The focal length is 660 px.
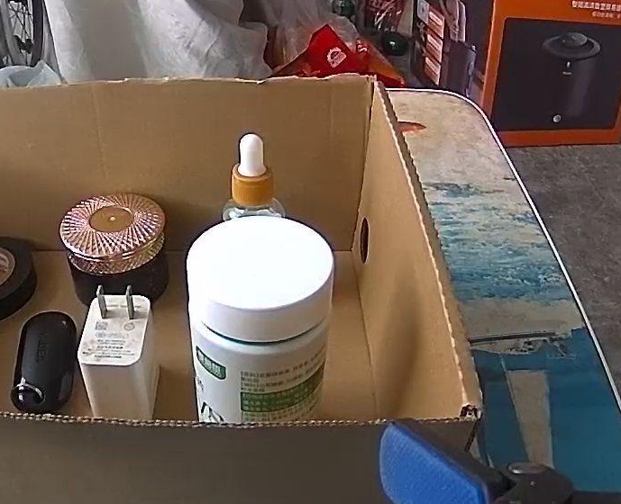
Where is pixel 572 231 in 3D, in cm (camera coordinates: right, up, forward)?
(53.3, 4.2, 128.9)

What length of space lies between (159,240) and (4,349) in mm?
105

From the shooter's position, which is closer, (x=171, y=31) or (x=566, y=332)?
(x=566, y=332)

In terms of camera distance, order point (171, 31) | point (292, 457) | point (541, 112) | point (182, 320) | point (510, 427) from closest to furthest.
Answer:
point (292, 457), point (510, 427), point (182, 320), point (171, 31), point (541, 112)

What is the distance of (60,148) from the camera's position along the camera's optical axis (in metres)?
0.36

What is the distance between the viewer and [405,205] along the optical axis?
0.937 ft

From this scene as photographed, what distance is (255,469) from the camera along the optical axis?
0.630ft

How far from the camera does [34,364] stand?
31.3 centimetres

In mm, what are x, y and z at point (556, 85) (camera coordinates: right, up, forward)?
(571, 372, 1434)

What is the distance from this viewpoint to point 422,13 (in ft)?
5.50

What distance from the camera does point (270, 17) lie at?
156.8 centimetres

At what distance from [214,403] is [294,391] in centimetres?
3.2

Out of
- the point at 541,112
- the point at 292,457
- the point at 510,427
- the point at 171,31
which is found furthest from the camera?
the point at 541,112

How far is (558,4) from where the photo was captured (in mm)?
1308

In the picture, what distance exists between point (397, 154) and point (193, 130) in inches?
4.82

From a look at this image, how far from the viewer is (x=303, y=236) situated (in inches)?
9.82

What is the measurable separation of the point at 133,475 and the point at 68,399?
0.447 feet

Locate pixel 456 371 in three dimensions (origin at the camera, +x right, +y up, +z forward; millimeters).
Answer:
(46, -36, 202)

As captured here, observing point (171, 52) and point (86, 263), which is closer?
point (86, 263)

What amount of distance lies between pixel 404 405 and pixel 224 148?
18.0 centimetres

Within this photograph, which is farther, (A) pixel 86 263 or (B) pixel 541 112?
(B) pixel 541 112

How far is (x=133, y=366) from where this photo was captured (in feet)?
0.91

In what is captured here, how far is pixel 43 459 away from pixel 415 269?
0.15 m
